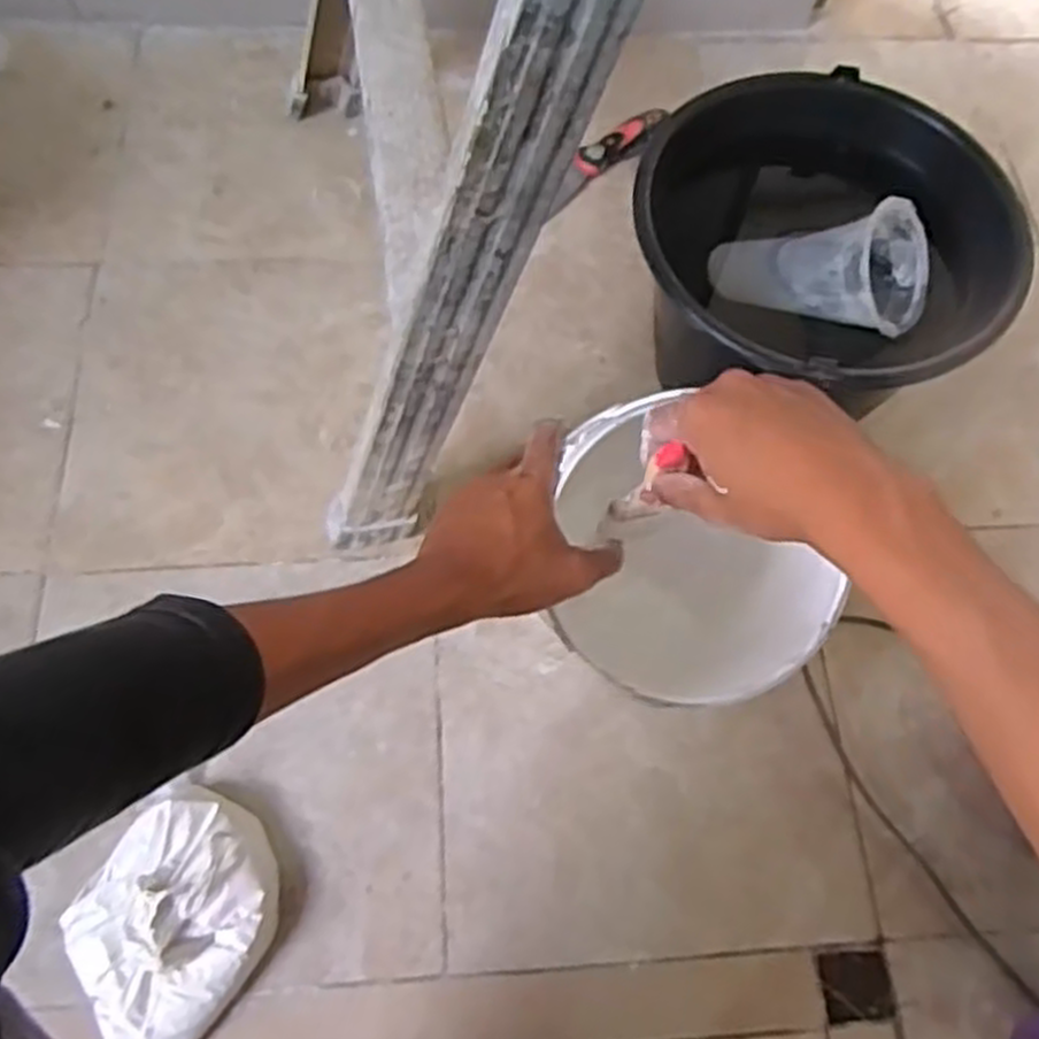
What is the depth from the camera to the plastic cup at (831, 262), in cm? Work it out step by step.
Edges: (714, 292), (926, 234)
Real size across the view ≈ 16.9 cm
Size in pixels = √((926 − 714)² + (292 − 234)²) = 220 px
Focal length ≈ 910 px
Distance from the camera = focal length × real size / size in pixels = 910 × 16.9 / 220 = 69.9 cm
